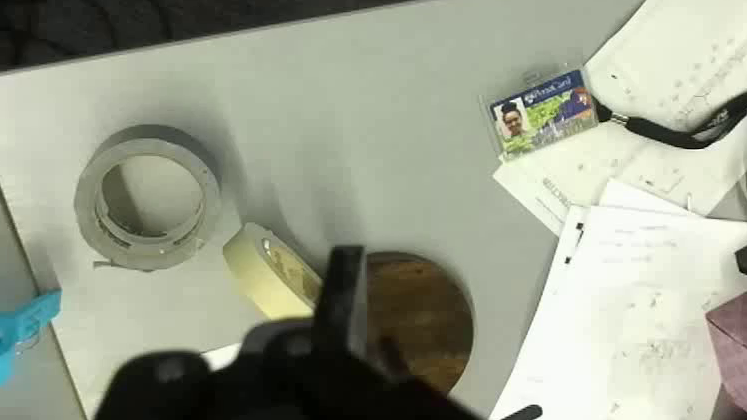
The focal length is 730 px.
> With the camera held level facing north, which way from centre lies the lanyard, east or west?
east
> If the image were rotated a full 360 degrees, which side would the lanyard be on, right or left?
right
